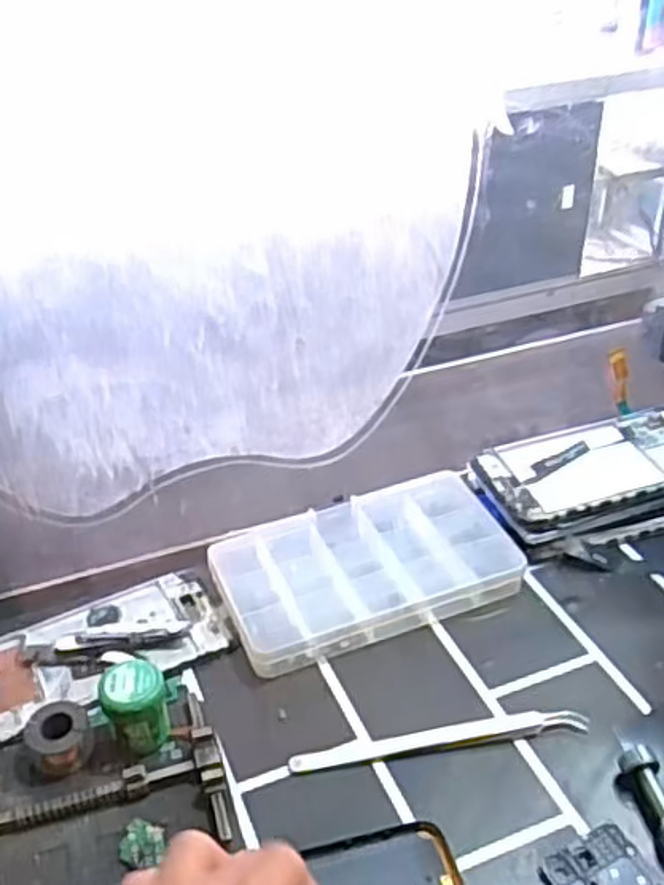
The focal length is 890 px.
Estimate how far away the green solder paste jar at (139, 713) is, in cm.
43.3
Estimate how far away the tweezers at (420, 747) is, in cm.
44.7
